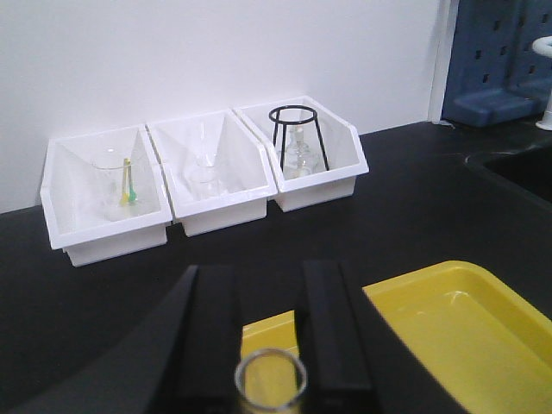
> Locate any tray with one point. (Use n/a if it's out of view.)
x=448, y=335
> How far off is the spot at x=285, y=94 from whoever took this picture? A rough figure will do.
Estimated at 82 centimetres.
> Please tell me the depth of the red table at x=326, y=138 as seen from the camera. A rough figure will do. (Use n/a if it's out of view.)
n/a
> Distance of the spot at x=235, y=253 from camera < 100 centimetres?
Yes
